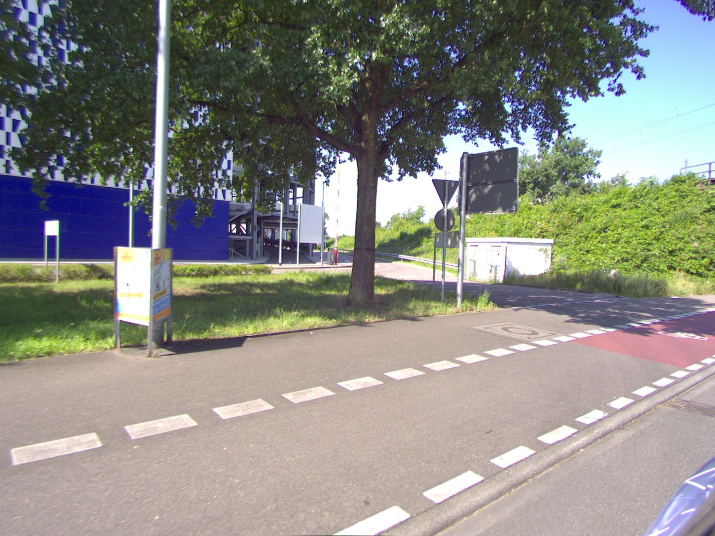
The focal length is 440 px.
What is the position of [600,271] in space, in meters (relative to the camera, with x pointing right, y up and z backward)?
(12.18, -0.18, -22.69)

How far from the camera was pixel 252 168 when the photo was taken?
1571cm

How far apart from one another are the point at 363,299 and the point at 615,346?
18.0 feet

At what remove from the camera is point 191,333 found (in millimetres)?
6520

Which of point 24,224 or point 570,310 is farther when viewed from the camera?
point 24,224

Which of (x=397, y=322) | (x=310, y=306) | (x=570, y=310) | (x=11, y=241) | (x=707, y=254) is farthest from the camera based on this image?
(x=11, y=241)

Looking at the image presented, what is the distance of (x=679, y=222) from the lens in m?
24.8

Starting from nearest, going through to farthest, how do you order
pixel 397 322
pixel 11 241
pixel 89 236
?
pixel 397 322, pixel 11 241, pixel 89 236

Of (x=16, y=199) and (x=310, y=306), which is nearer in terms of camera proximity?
(x=310, y=306)

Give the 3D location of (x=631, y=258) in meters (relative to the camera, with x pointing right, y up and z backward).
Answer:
(14.67, 0.51, -24.23)

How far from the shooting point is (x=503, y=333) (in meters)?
8.03

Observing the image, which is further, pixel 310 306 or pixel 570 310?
pixel 570 310

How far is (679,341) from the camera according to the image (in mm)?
8527

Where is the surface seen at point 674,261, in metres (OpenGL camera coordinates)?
(16.02, 0.31, -23.01)

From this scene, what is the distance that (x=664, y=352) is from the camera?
7442 mm

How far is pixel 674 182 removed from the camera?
96.0ft

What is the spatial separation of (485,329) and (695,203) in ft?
83.5

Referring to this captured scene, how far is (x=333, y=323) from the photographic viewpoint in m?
8.33

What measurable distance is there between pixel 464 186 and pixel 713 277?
714 inches

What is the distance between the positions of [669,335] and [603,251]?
62.9 feet

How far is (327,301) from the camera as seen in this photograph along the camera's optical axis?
1220cm

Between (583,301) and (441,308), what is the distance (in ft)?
21.2

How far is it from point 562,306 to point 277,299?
8082 mm
